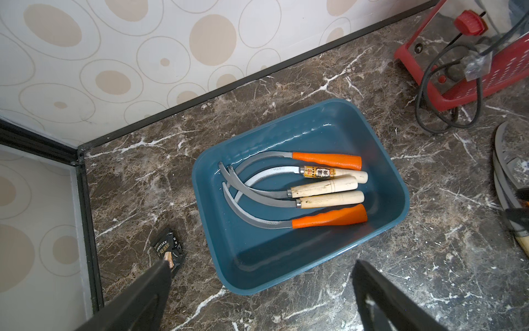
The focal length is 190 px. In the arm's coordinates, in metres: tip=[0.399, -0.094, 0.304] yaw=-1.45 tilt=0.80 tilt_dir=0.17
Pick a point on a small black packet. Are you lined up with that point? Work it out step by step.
Small black packet: pixel (169, 249)
Where the gripper would land, going straight down: (269, 243)
Offset right in the image ≈ -0.194 m
Offset up in the image ≈ -0.010 m
Image right, in the arm's axes = (cos(yaw), sin(yaw)) = (cos(-1.45), sin(-1.45)) = (0.121, -0.993)
Image up, in the arm's axes = (-sin(yaw), cos(yaw)) = (0.993, 0.121)
Move = offset right × image right + offset up × image up = -0.194 × (0.121, -0.993) + (-0.010) × (0.993, 0.121) = (-0.033, 0.191) m
New position = tip + move = (0.399, -0.094) + (-0.033, 0.191) = (0.366, 0.097) m
Length of the move = √((-0.033)² + 0.191²) = 0.194 m
Lined up (within 0.02 m)? 0.194 ≥ 0.02, so no
